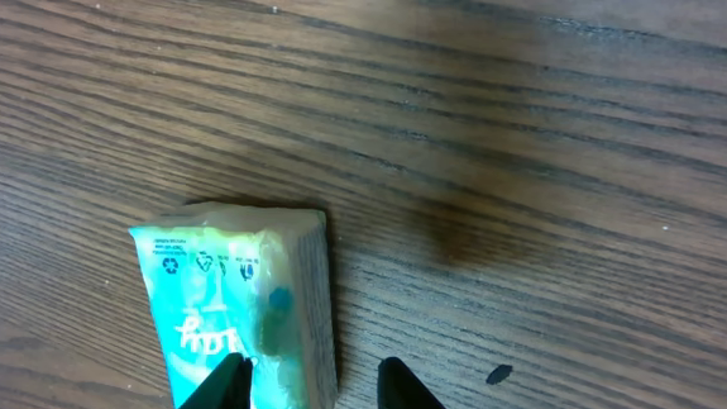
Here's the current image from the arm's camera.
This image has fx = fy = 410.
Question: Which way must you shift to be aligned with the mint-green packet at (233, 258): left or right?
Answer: left

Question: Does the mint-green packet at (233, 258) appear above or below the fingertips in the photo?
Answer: above

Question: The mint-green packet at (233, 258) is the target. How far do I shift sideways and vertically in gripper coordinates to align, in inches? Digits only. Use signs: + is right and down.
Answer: [-0.9, -0.8]

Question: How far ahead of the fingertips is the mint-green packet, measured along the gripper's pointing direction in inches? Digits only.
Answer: 0.7

